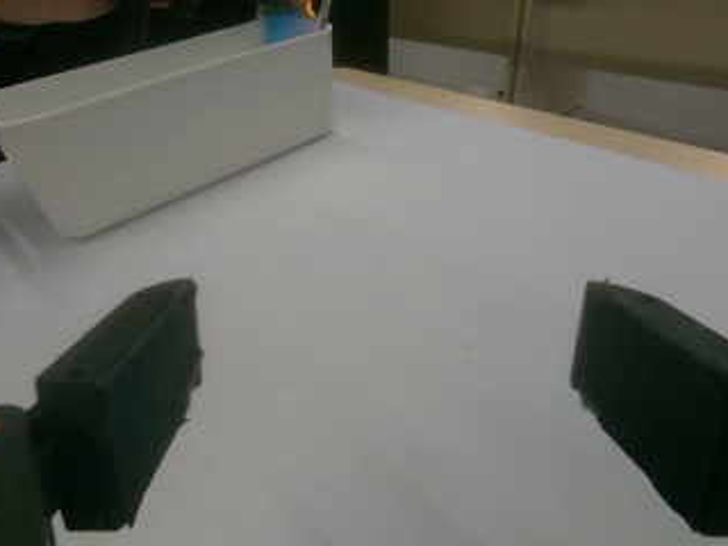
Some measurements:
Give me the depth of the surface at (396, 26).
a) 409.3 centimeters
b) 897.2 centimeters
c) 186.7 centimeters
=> c
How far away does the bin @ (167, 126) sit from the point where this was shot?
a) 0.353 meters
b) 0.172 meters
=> a
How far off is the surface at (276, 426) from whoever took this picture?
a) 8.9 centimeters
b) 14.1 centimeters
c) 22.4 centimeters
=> c
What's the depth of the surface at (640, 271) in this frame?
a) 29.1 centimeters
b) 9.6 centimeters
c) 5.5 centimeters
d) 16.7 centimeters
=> a
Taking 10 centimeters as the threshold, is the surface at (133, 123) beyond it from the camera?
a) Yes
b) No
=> a
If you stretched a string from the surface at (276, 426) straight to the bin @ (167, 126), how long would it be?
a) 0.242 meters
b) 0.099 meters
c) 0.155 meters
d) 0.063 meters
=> a
